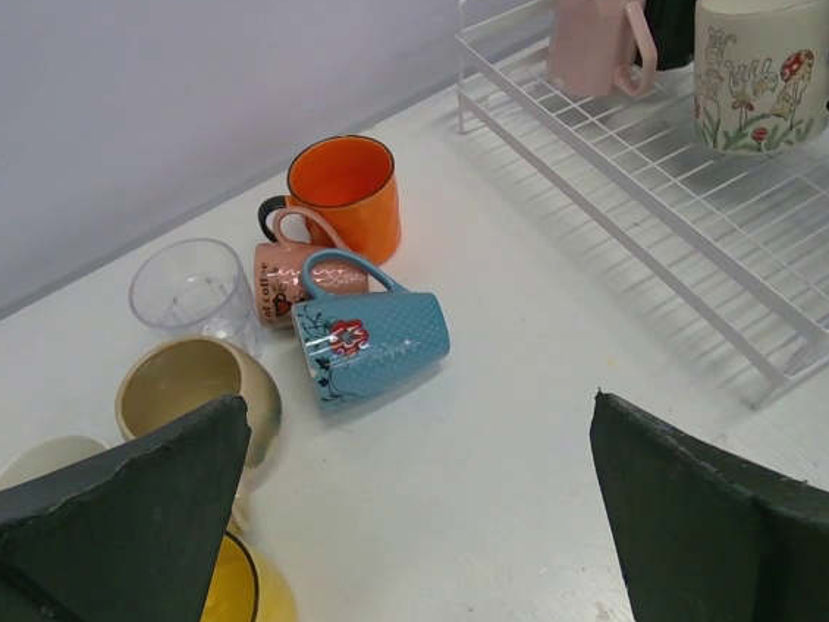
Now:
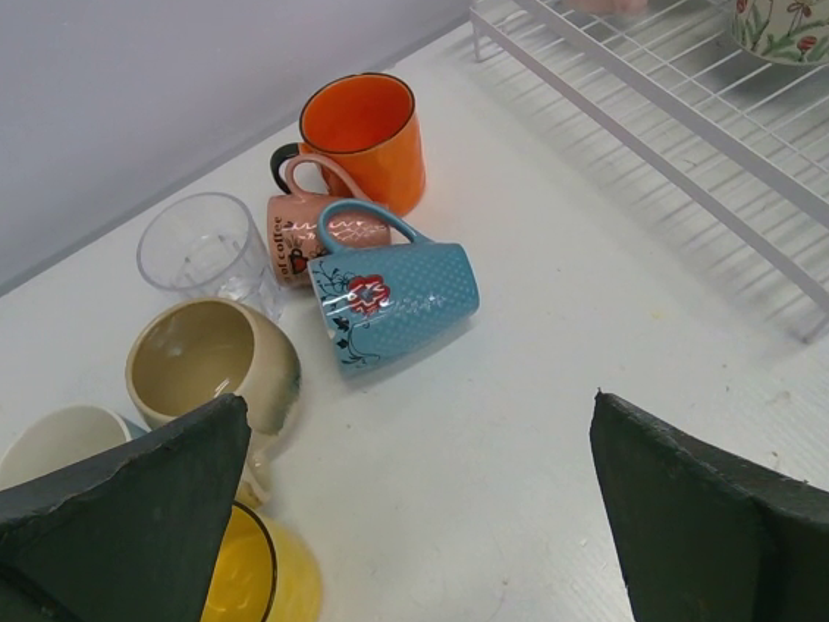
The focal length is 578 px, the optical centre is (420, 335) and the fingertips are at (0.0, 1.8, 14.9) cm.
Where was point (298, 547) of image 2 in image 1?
[275, 576]
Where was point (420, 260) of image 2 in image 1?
[396, 307]
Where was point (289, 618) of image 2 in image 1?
out of view
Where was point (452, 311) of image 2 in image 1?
[425, 355]
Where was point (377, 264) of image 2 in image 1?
[357, 310]
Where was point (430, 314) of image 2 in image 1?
[405, 357]
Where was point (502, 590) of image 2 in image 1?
[467, 617]
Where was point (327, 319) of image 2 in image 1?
[310, 358]
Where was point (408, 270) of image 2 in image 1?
[386, 316]
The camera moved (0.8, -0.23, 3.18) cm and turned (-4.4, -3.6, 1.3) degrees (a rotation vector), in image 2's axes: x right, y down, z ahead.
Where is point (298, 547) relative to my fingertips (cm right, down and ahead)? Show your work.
Match in image 1: (275, 576)
Lens distortion: small
Without the rotation = (275, 576) rotated by (4.4, 3.6, -1.3) degrees = (321, 525)
Disparity in x = 321 - 298 = 23 px
Pixels from centre = 321 - 420 = -99 px
Depth = (focal length * move right - pixels from centre * move ahead) / disparity = (578 * 0.8 - (-99) * 3.18) / 23 = (462.4 - (-314.82)) / 23 = 777.22 / 23 = 33.8 cm
Right of the camera = (x - centre x) * depth / focal length = (298 - 420) * 33.8 / 578 = -7.1 cm
Down from the camera = (y - centre y) * depth / focal length = (547 - 335) * 33.8 / 578 = 12.4 cm
Offset = (right, down, depth) - fingertips = (-7.1, 12.4, 33.8) - (0.0, 1.8, 14.9) = (-7.1, 10.6, 18.9) cm
Between the fingers? no
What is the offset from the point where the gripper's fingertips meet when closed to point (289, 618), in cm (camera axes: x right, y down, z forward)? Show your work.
Match in image 1: out of view, so can't triangulate
Estimated depth ≈ 29.7 cm
Right of the camera ≈ -6.8 cm
Down from the camera ≈ 14.7 cm
Offset = (right, down, depth) - fingertips = (-6.8, 14.7, 29.7) - (0.0, 1.8, 14.9) = (-6.8, 12.9, 14.8) cm
Between the fingers? no
